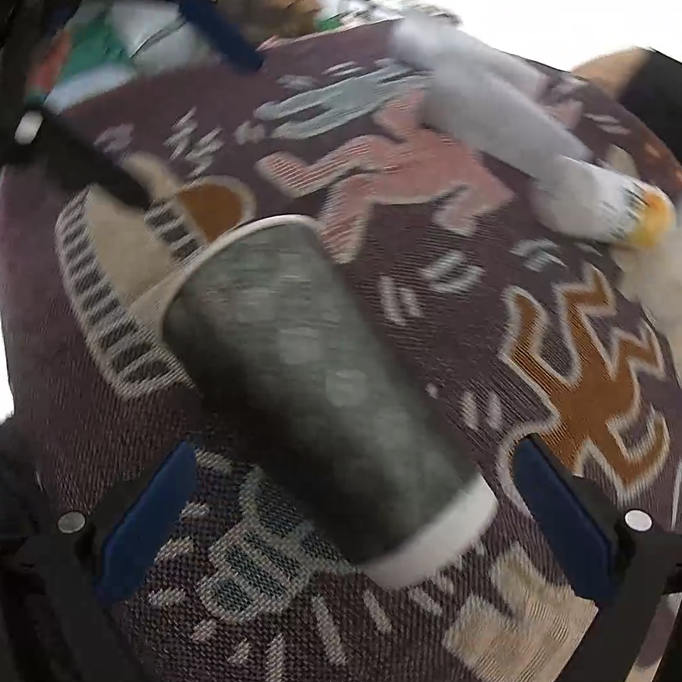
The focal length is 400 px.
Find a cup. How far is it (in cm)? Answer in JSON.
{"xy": [327, 392], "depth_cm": 12.5}
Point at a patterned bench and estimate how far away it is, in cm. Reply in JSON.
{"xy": [601, 347], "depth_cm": 24.2}
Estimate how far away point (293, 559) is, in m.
0.156
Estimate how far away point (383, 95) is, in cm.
36.9
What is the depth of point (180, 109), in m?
0.311
